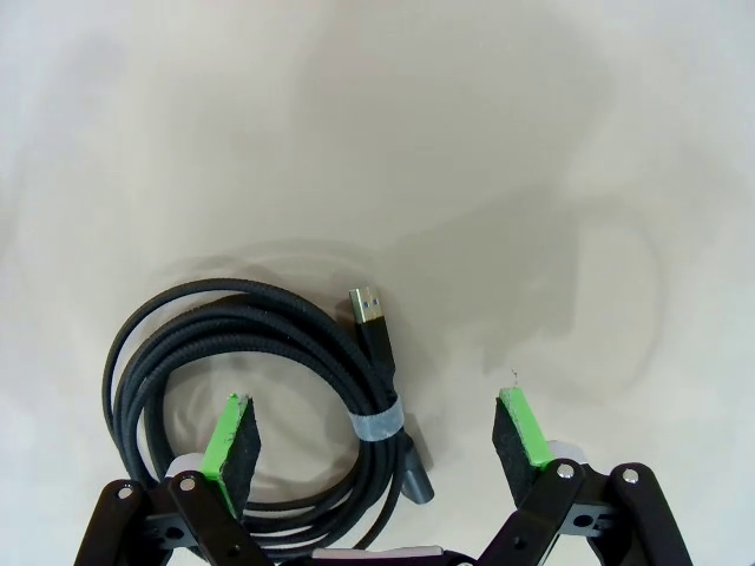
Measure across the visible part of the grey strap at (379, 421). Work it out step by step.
Actual size ~ 1.9 cm
Endpoints: (354, 429), (402, 415)
Apparent size = sqrt((402 - 354)**2 + (429 - 415)**2) = 50 px
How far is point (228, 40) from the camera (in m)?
0.139
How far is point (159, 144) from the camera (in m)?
0.146
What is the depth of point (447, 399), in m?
0.174
